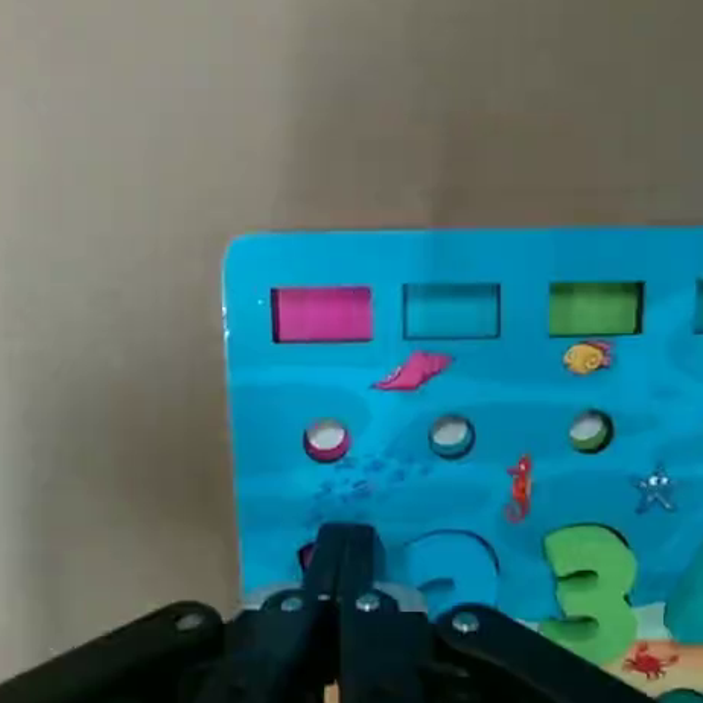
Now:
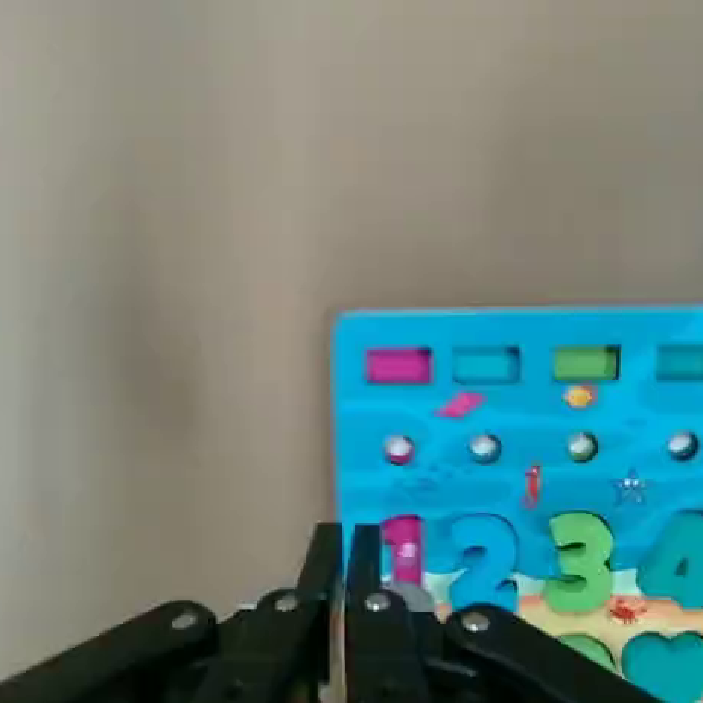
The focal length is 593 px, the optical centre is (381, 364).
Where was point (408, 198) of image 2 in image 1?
out of view
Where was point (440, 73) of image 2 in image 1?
out of view
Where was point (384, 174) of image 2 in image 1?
out of view
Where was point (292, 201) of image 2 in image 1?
out of view
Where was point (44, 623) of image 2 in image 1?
out of view
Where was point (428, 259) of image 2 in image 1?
out of view
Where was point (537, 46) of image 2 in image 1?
out of view
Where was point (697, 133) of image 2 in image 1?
out of view
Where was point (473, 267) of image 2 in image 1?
out of view
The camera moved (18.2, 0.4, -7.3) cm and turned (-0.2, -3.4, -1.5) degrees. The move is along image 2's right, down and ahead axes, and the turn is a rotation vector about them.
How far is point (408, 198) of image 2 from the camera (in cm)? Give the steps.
In image 1: out of view, so can't triangulate
Estimated depth ≈ 21.7 cm
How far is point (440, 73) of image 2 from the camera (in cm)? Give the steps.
In image 1: out of view, so can't triangulate
Estimated depth ≈ 20.9 cm
